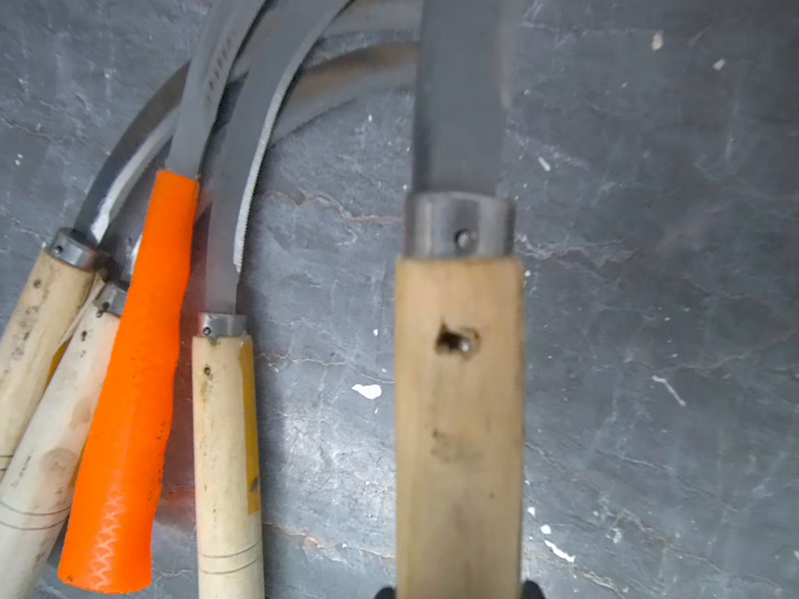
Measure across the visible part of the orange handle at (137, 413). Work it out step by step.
Physical size ≈ 14.4 cm
Endpoints: (101, 592), (186, 178)
Size in the image = √((186 - 101)² + (592 - 178)²) = 423 px
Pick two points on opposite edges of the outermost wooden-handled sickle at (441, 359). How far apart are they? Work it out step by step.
Physical size ≈ 1.9 cm
Endpoints: (396, 359), (524, 361)
Size in the image = √((524 - 396)² + (361 - 359)²) = 128 px
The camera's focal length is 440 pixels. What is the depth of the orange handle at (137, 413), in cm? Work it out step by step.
Depth = focal length × physical size / size in the image = 440 × 14.4 / 423 = 15.0 cm
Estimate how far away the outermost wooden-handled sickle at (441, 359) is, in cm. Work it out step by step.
Depth = focal length × physical size / size in the image = 440 × 1.9 / 128 = 6.5 cm
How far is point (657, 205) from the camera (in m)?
0.16
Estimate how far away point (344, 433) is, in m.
0.18
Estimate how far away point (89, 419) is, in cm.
16.9
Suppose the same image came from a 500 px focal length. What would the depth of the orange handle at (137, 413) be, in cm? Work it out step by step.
Depth = focal length × physical size / size in the image = 500 × 14.4 / 423 = 17.0 cm
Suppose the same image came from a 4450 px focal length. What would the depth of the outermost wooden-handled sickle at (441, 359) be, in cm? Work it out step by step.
Depth = focal length × physical size / size in the image = 4450 × 1.9 / 128 = 66.1 cm
